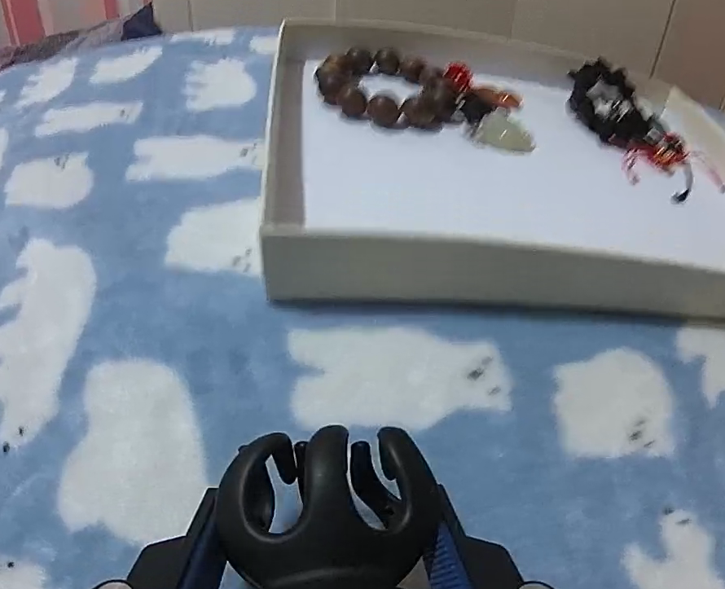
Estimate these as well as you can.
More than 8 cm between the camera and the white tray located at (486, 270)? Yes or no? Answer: yes
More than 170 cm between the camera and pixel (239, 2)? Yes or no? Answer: no
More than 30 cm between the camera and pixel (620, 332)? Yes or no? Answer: no
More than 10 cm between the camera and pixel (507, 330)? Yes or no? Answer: yes
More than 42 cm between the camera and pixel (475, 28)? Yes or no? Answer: yes
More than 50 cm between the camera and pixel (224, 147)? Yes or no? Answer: no
